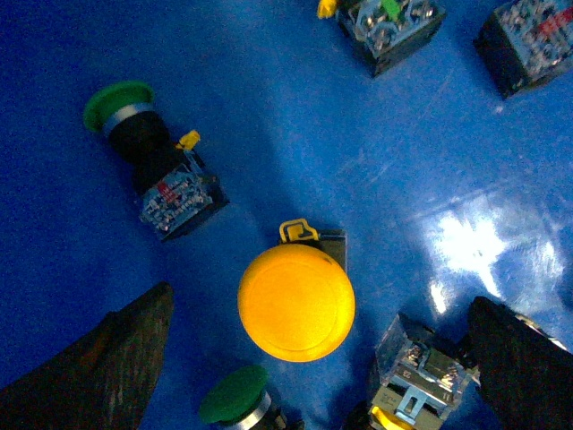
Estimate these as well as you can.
Question: Tell me whether the jaws would still fall short of the green button at (235,392) once pushed 2 centimeters along their axis. (yes/no)
Answer: yes

Question: To point the jaws dead-on at the green button at (235,392), how much should they move horizontally and vertically in the gripper's frame?
Answer: left by 3.4 centimeters / down by 8.9 centimeters

Question: To aim straight at the yellow button at (296,302), how far up or down in the gripper frame should the gripper travel?
Answer: down by 0.6 centimeters

Question: How far left/right must the TCP travel to sit in line with the yellow button at (296,302)?
Answer: left by 0.6 centimeters

